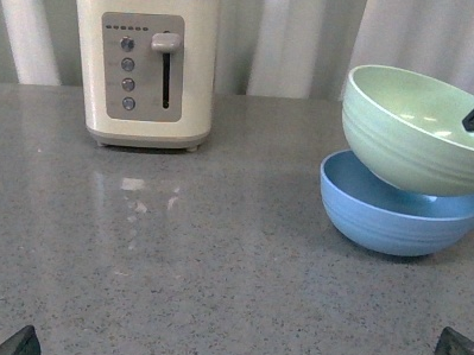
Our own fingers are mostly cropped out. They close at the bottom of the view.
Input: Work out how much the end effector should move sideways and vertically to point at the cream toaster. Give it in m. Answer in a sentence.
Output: The in-plane displacement between the gripper axis and the cream toaster amounts to 0.049 metres to the left and 0.028 metres up.
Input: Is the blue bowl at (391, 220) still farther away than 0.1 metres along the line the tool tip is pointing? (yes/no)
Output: yes
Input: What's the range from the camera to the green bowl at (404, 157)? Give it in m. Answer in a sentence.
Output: Relative to the camera, the green bowl at (404, 157) sits at a depth of 0.328 metres.
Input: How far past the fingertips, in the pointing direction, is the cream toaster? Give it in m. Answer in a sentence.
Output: The approach depth from the fingertips to the cream toaster is about 0.441 metres.
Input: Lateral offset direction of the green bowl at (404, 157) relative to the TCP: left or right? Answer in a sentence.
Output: In this image, the green bowl at (404, 157) sits on the gripper's right.
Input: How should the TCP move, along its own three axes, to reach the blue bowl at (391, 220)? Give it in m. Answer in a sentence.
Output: Shift 0.140 metres to the right, 0.088 metres down and 0.230 metres forward.
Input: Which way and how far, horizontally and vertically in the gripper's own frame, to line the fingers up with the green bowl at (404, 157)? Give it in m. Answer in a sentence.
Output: The gripper should go 0.142 metres to the right and 0.042 metres down.
